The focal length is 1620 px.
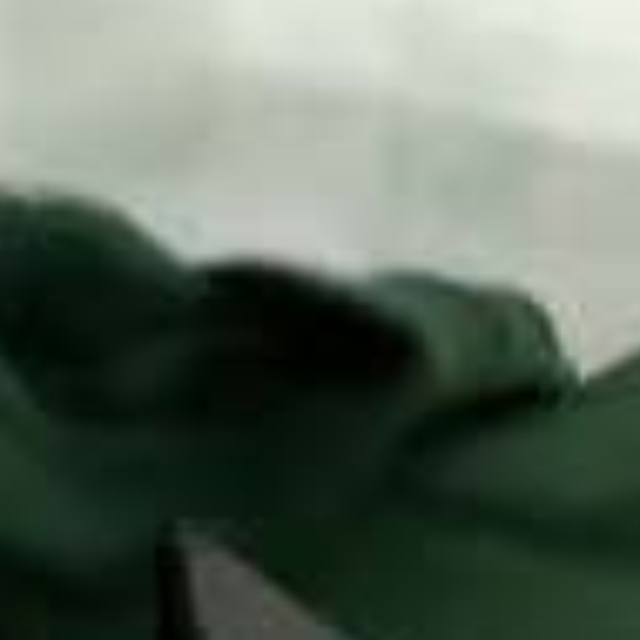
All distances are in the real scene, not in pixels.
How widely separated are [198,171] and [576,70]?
0.300ft

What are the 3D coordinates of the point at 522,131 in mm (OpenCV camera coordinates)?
(38, -36, 317)

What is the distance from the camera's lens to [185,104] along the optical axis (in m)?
0.267

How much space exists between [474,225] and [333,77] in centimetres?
4.4

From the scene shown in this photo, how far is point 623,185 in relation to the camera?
0.337 m

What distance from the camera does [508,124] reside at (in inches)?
12.39

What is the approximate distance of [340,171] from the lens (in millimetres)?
290

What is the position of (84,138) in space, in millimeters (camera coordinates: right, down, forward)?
(-37, -29, 255)

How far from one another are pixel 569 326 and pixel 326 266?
6.4 centimetres

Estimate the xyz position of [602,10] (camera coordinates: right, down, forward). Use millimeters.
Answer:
(55, -61, 328)

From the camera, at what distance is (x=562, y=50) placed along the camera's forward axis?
32.2 centimetres

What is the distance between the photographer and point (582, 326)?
333 millimetres

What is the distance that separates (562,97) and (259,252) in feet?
0.256

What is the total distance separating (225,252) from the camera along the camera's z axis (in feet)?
0.902

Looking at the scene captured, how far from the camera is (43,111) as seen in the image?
9.85 inches

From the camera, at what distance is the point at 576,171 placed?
1.075ft
